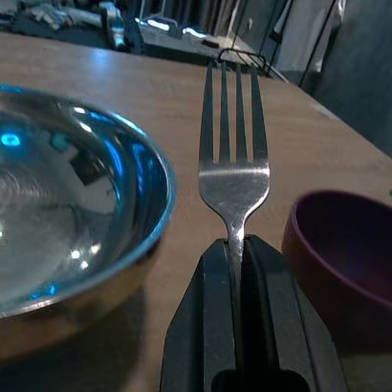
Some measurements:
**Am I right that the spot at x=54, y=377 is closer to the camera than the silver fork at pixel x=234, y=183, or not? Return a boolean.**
false

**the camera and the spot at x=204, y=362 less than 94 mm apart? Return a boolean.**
true

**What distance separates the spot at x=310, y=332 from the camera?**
The depth is 72 mm.

